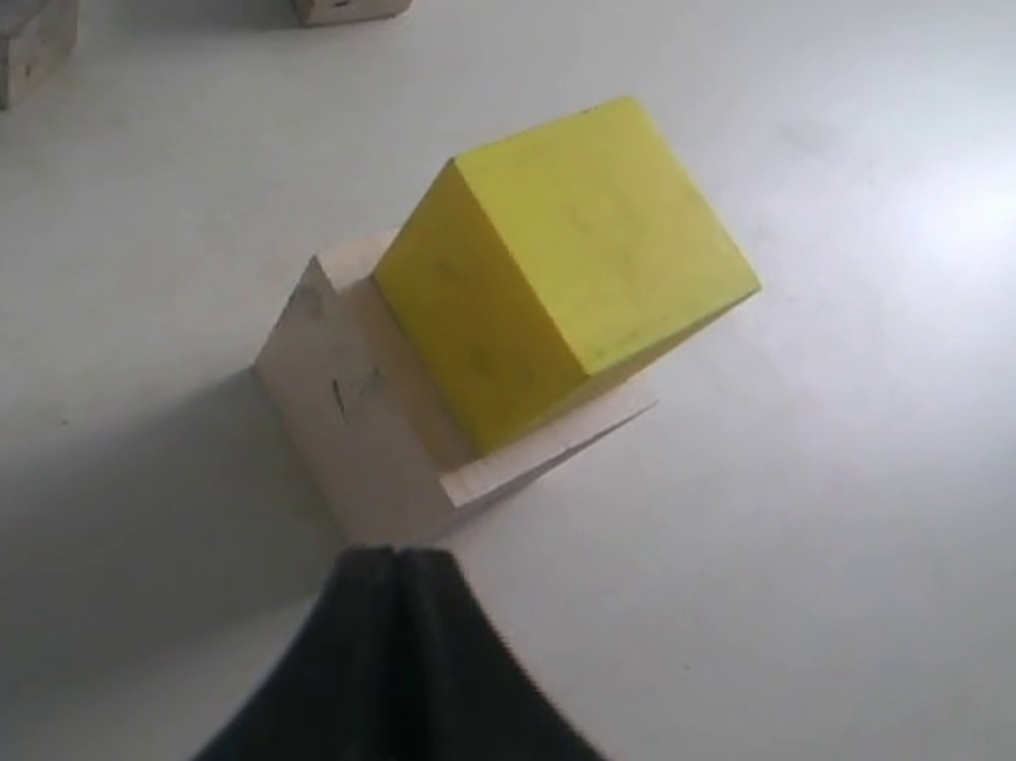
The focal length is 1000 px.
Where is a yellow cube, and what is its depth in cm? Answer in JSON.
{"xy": [565, 251], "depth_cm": 23.0}
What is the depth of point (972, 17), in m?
0.588
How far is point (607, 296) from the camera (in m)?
0.229
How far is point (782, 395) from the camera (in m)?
0.421
